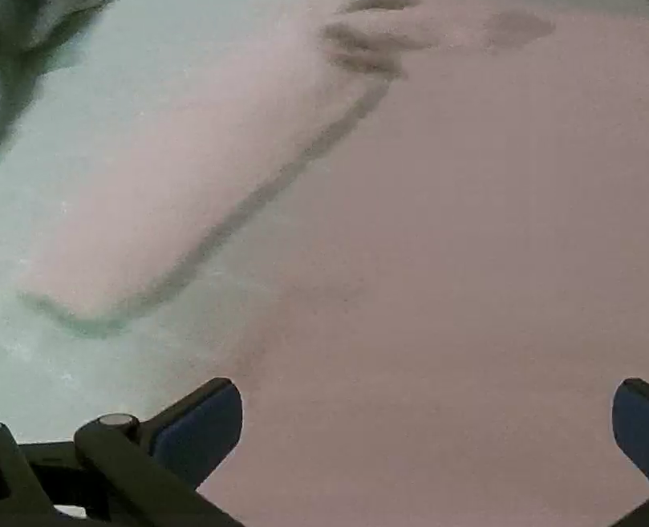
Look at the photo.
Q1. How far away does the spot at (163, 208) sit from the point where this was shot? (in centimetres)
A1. 35.4 centimetres

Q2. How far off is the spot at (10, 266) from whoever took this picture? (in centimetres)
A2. 33.5 centimetres

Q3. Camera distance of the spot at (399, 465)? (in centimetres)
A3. 26.4 centimetres

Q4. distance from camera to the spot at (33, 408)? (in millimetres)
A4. 283 millimetres

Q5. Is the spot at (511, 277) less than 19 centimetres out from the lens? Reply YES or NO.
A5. NO

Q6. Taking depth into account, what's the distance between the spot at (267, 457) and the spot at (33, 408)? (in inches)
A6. 5.1 inches

